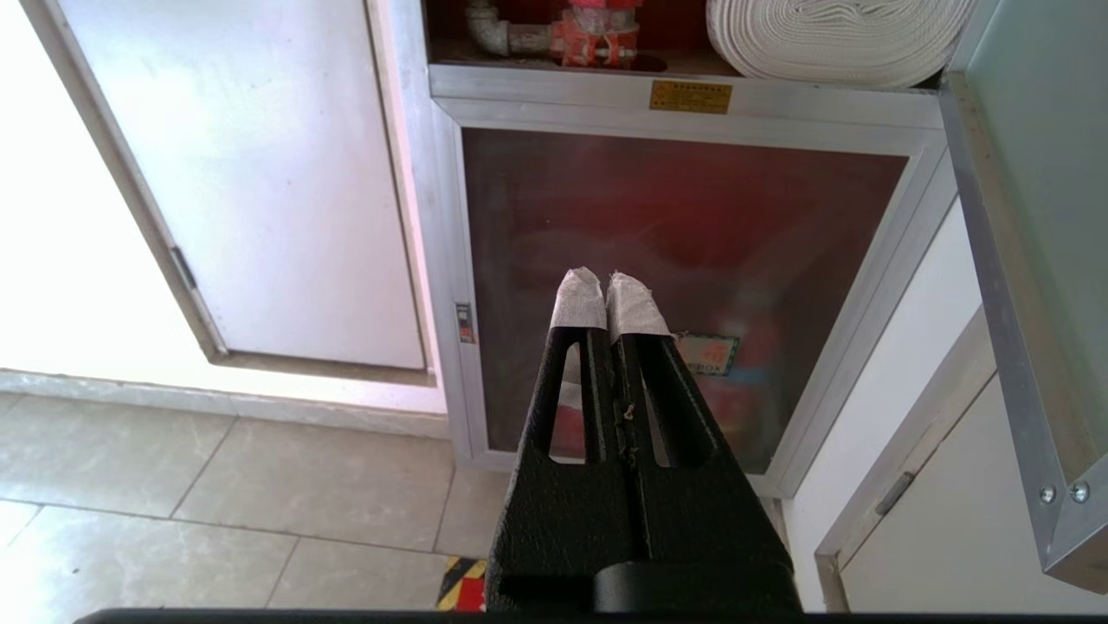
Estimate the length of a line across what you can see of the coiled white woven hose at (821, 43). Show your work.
Real size ≈ 26.5 cm
Edge pixels: (712, 43), (956, 43)
Apparent size = 956 − 712 = 244 px
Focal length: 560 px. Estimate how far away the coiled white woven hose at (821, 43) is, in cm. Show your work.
Distance = focal length × real size / apparent size = 560 × 26.5 / 244 = 60.8 cm
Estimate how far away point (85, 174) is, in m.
1.051
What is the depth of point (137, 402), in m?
1.465
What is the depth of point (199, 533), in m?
1.229
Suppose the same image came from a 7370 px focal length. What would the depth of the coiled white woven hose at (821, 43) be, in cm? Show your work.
Distance = focal length × real size / apparent size = 7370 × 26.5 / 244 = 800.4 cm
